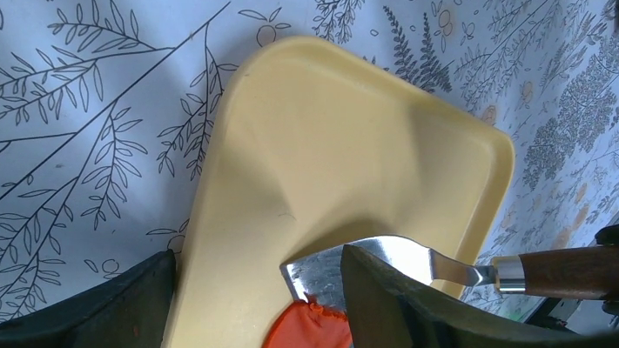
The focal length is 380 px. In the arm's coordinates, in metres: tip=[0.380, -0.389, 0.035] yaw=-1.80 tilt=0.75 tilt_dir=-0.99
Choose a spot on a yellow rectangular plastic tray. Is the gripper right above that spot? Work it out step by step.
Yellow rectangular plastic tray: pixel (349, 159)
Going straight down, the gripper lands at: (238, 238)
Gap right in the image ≈ 0.060 m
Gap up in the image ≈ 0.028 m
Image right, in the arm's axes = (cos(yaw), sin(yaw)) = (cos(-1.80), sin(-1.80)) = (-0.227, -0.974)
Image up, in the arm's axes = (-sin(yaw), cos(yaw)) = (0.974, -0.227)
Move = gap right × image right + gap up × image up = 0.060 × (-0.227, -0.974) + 0.028 × (0.974, -0.227) = (0.014, -0.065) m
Goal = tip + move = (0.380, -0.389) + (0.014, -0.065) = (0.394, -0.454) m
Distance to move = √(0.014² + (-0.065)²) = 0.066 m
Lined up (within 0.02 m)? 0.066 ≥ 0.02, so no
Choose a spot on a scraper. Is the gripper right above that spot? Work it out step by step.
Scraper: pixel (588, 272)
Going straight down, the gripper lands at: (238, 238)
Gap right in the image ≈ 0.129 m
Gap up in the image ≈ -0.015 m
Image right, in the arm's axes = (cos(yaw), sin(yaw)) = (cos(-1.80), sin(-1.80)) = (-0.227, -0.974)
Image up, in the arm's axes = (-sin(yaw), cos(yaw)) = (0.974, -0.227)
Move = gap right × image right + gap up × image up = 0.129 × (-0.227, -0.974) + (-0.015) × (0.974, -0.227) = (-0.044, -0.122) m
Goal = tip + move = (0.380, -0.389) + (-0.044, -0.122) = (0.336, -0.511) m
Distance to move = √((-0.044)² + (-0.122)²) = 0.130 m
Lined up (within 0.02 m)? 0.130 ≥ 0.02, so no
